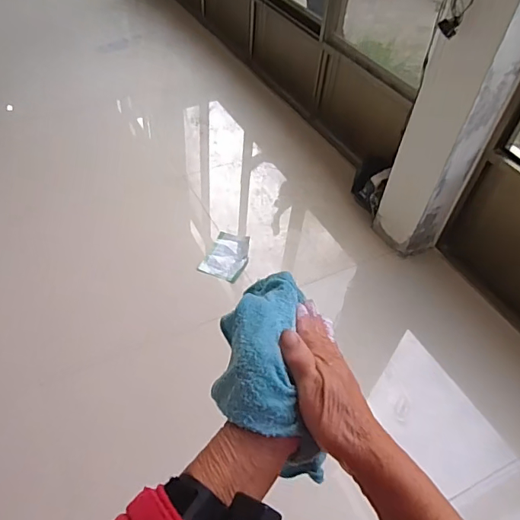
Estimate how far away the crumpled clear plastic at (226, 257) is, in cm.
189.7
